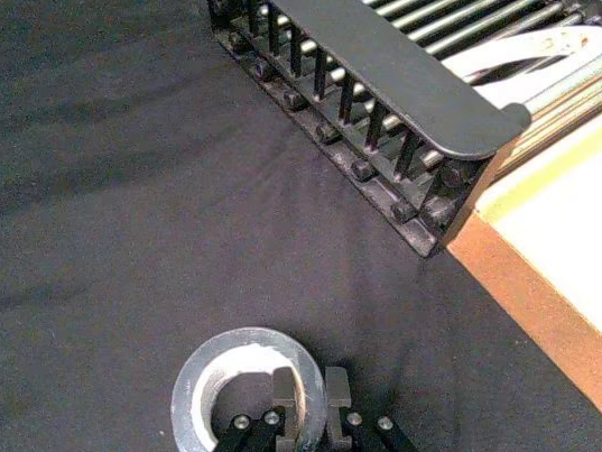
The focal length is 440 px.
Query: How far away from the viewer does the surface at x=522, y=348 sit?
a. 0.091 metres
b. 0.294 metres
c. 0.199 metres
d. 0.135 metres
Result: c
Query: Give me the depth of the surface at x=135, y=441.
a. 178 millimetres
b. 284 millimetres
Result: a
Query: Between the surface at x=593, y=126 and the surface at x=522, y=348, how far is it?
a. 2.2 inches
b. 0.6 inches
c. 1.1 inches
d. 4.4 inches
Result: d
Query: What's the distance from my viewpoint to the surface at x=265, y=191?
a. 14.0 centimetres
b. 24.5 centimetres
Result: b
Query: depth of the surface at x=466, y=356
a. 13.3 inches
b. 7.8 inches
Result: b
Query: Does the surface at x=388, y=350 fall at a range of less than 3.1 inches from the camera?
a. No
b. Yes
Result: a
